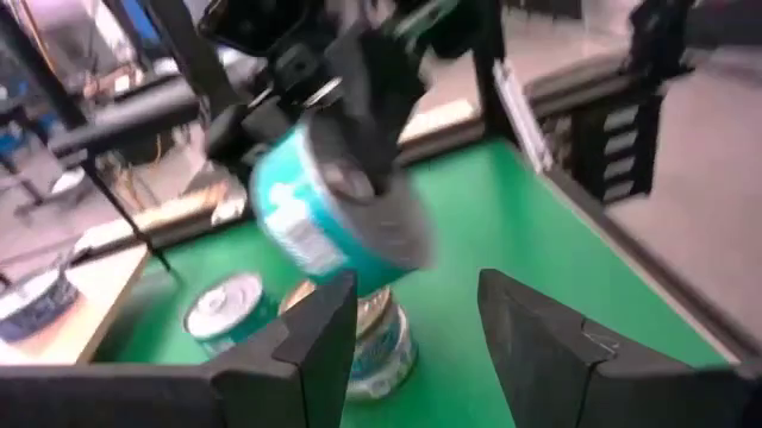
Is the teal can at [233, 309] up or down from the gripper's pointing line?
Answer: In the tool frame, the vertical direction toward the teal can at [233, 309] is down.
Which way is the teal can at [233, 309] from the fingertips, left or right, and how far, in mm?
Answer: Compared with the fingertips, the teal can at [233, 309] sits off to the side by 157 millimeters left.
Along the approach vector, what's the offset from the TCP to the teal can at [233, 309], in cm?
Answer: The gripper's remaining advance to be level with the teal can at [233, 309] is 22.3 centimeters.
